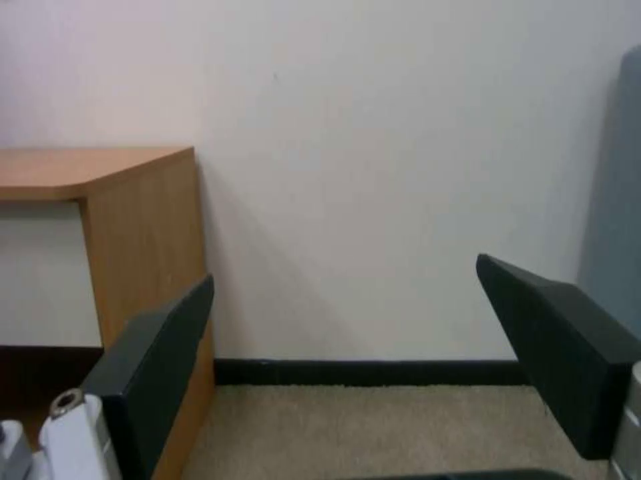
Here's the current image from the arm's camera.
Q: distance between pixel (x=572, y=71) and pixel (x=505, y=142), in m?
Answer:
0.152 m
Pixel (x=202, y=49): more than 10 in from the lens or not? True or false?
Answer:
true
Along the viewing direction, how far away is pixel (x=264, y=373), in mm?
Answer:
I'd estimate 807 mm.
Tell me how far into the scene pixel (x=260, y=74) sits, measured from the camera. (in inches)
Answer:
Close to 25.8 in.
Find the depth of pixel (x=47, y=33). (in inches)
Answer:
It's roughly 25.9 in from the lens.
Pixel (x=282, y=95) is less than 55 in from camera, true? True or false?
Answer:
true
